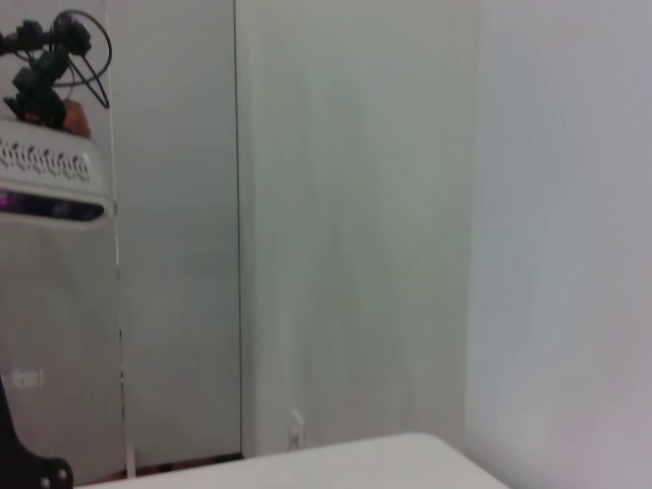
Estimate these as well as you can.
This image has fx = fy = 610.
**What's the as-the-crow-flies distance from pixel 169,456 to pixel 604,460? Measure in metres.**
1.176 metres

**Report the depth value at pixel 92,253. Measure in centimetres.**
140.8 centimetres

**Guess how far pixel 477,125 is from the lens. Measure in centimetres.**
73.1 centimetres

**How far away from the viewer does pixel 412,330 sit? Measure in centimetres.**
92.4 centimetres

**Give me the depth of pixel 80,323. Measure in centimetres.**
142.7 centimetres

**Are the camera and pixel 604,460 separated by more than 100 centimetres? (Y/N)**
N

